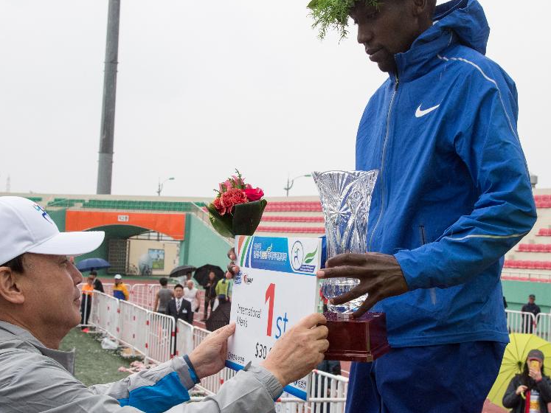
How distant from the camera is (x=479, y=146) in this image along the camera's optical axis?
6.55 feet

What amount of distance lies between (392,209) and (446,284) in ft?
1.17

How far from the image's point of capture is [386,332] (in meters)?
2.07

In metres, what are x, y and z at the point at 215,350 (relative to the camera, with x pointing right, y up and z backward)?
(-0.21, -0.51, -2.51)

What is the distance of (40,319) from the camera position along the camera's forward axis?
2.23 meters

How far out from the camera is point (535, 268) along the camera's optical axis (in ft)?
87.4

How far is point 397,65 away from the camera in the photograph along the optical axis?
7.62 ft

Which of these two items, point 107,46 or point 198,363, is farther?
point 107,46

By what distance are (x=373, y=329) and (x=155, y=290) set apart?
2327 cm

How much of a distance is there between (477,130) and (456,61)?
27 cm

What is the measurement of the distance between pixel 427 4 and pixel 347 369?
12.4 m

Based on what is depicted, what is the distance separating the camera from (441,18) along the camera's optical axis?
7.53 feet

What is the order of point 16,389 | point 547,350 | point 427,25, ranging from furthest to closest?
point 547,350, point 427,25, point 16,389

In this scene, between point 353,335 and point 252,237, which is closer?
point 353,335

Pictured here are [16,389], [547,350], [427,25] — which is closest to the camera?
[16,389]

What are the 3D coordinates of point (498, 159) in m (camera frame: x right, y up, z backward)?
(0.62, 0.13, -1.96)

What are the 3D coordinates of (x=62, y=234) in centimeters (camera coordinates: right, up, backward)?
(-68, -9, -229)

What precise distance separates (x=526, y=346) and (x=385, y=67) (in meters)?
6.10

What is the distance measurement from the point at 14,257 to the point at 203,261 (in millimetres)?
39313

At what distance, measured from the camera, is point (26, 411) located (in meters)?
1.87

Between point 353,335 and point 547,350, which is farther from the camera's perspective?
point 547,350

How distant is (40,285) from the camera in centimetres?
223

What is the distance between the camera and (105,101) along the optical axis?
23.3 meters
